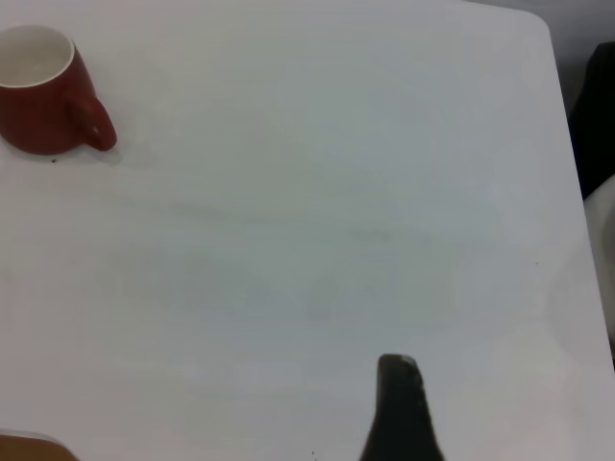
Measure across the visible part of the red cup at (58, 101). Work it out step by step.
True span ≈ 11.0 cm
Endpoints: (58, 31), (58, 154)
Span in pixels = 154 - 31 = 123 px
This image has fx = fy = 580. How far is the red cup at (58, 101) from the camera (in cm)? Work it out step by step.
Distance = focal length · true span / span in pixels = 580 · 11.0 / 123 = 51.9 cm
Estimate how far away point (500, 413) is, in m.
0.469
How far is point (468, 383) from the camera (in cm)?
48.0
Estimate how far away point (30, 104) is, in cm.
49.8
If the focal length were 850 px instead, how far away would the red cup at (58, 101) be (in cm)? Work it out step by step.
Distance = focal length · true span / span in pixels = 850 · 11.0 / 123 = 76.0 cm
